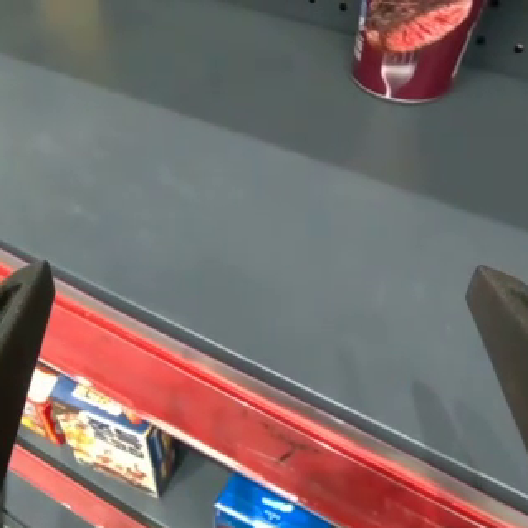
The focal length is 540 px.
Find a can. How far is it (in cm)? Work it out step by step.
Position in the image: (414, 32)
Edge pixels: (355, 51), (464, 51)
Apparent size = 464 - 355 = 109 px
Real size ≈ 7.0 cm
Depth = focal length × real size / apparent size = 540 × 7.0 / 109 = 34.7 cm
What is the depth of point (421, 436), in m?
0.229
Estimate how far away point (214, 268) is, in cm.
28.4
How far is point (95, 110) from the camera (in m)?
0.367
